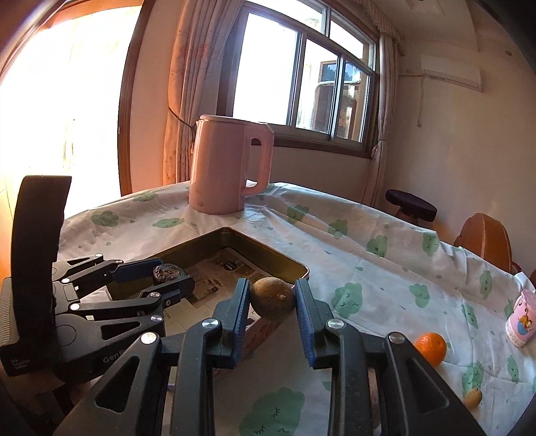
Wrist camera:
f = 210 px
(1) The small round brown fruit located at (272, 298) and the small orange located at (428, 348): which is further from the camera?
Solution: small orange
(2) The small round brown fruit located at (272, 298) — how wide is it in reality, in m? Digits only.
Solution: 0.026
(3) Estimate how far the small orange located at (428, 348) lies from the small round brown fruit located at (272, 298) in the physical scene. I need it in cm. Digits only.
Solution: 19.9
